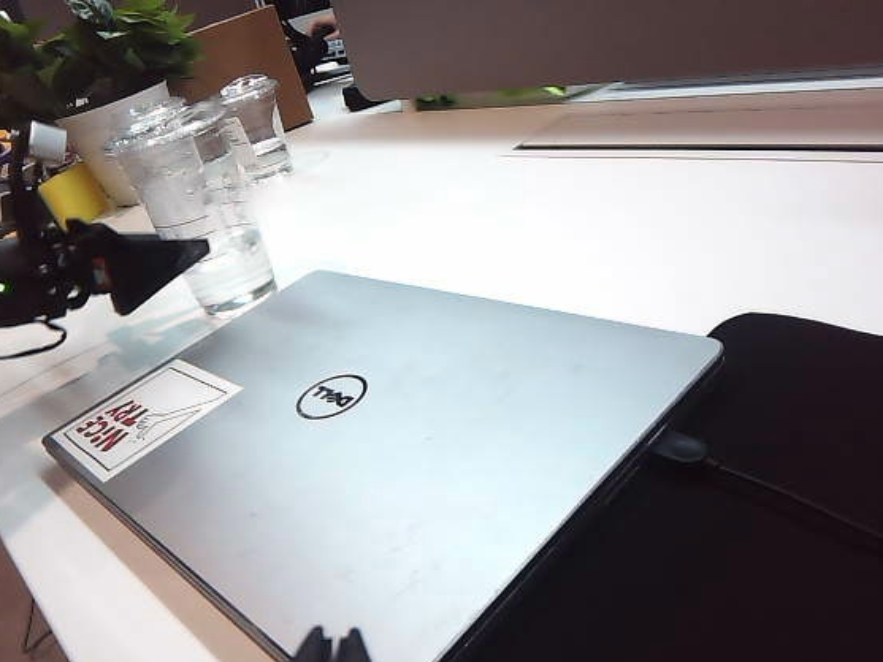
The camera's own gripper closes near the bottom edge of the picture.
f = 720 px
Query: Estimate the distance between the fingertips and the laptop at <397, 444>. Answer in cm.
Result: 24.7 cm
